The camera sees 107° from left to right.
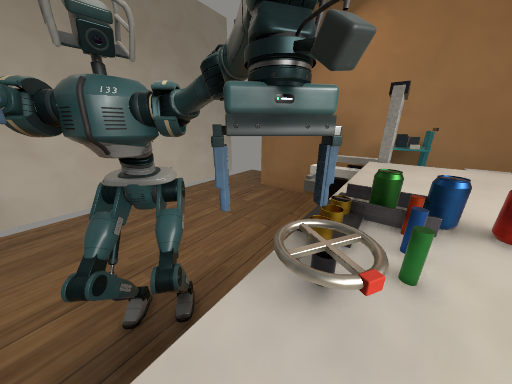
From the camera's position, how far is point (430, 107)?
1.895 meters

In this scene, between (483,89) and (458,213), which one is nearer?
(458,213)

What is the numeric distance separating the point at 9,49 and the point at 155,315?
8.717 ft

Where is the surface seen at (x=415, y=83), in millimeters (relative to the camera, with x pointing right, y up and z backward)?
(1617, 1100, -1915)

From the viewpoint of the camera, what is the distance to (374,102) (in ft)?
7.063

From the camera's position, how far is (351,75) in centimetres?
221.7

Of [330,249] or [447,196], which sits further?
[447,196]

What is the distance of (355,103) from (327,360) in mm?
2657

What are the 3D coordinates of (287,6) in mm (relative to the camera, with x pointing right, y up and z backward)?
(27, 158, -161)

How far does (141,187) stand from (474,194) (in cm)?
129.2

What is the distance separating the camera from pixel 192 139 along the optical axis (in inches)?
132.17

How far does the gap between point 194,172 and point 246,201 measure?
144.6 cm

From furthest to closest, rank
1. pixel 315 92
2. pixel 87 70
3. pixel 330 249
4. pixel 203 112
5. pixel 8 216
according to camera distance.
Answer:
pixel 203 112
pixel 87 70
pixel 8 216
pixel 330 249
pixel 315 92

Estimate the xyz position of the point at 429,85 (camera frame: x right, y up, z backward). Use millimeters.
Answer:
(1709, 1049, -1860)

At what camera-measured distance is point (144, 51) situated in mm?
2521

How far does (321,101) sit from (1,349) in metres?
1.639

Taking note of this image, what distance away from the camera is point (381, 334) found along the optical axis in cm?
22.0

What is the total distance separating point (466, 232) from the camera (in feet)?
1.427

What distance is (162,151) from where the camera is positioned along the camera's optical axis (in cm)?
297.5

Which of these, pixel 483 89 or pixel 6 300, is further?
pixel 483 89

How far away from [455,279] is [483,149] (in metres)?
2.378

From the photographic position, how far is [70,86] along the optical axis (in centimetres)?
53.8

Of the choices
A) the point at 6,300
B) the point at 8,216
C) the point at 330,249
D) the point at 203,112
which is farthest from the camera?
the point at 203,112
